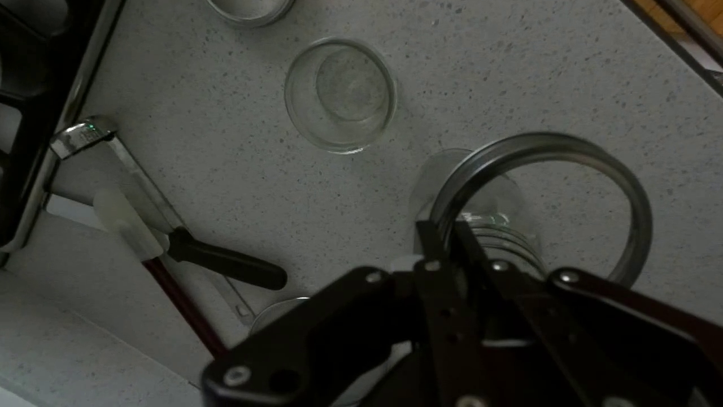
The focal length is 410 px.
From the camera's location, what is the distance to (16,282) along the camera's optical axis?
0.512 m

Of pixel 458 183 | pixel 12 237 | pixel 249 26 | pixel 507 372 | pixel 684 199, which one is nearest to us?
pixel 507 372

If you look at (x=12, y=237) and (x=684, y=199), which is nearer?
(x=684, y=199)

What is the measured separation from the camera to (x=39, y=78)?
0.361 m

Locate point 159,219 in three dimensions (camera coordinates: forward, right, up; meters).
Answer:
(0.450, -0.222, -0.015)

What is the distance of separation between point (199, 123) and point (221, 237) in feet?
0.408

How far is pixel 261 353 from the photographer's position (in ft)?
0.294

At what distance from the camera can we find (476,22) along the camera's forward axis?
331mm

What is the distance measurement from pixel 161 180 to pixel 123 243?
8.6cm

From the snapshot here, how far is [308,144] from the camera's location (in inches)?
15.50

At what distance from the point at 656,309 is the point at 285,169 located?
1.124 ft

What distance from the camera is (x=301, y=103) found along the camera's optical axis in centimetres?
36.7

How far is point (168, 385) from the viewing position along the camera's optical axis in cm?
53.6

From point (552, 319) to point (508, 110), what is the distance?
11.55 inches

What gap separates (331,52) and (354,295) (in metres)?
0.289

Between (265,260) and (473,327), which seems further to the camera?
(265,260)

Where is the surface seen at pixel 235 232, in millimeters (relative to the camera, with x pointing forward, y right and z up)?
(446, -138, -30)

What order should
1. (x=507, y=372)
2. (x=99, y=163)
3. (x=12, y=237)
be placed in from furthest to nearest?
(x=12, y=237) > (x=99, y=163) > (x=507, y=372)

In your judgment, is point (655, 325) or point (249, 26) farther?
point (249, 26)

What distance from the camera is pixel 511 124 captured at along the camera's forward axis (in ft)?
1.181

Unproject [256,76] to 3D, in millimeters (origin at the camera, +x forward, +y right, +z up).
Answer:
(372, -97, 116)

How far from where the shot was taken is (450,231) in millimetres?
164

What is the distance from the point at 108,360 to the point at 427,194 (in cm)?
44.4
